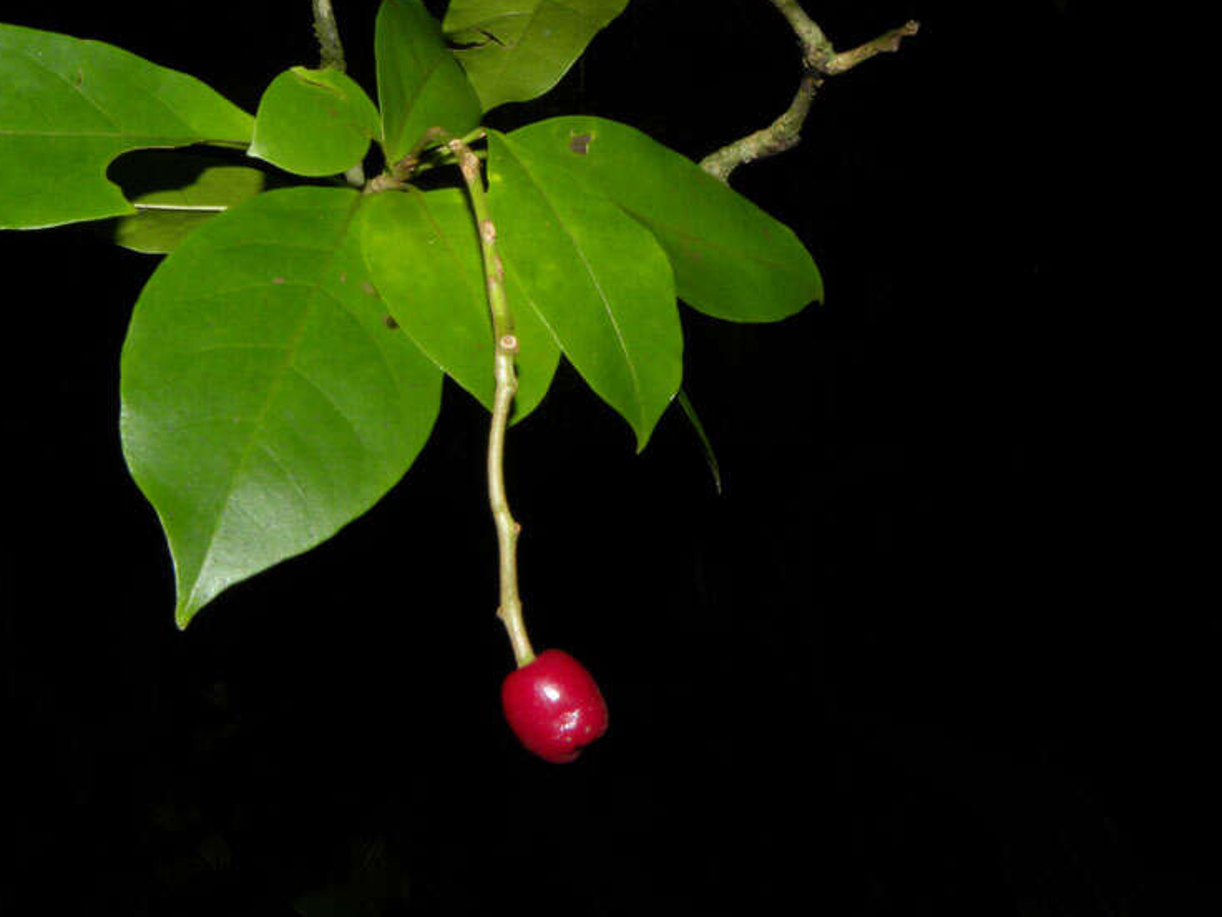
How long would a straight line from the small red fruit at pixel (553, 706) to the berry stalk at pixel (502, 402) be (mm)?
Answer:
~46 mm
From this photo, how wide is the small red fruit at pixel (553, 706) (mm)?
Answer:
~15 mm
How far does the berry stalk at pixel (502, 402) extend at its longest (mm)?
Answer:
~79 mm
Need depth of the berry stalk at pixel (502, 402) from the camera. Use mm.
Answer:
~223 mm
